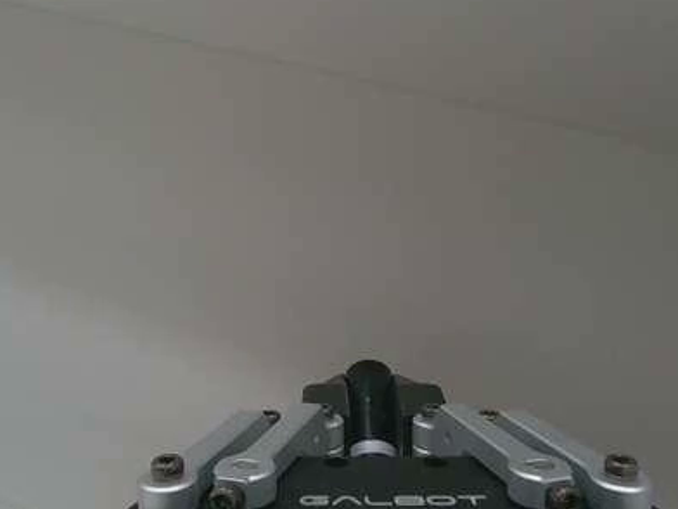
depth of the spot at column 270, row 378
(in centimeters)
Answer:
around 36.9 centimeters
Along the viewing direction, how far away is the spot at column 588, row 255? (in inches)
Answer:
around 12.3 inches
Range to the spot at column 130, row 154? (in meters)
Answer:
around 0.392 meters
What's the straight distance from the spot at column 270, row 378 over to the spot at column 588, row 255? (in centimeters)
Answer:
around 17.5 centimeters
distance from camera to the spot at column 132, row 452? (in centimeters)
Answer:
around 39.3 centimeters
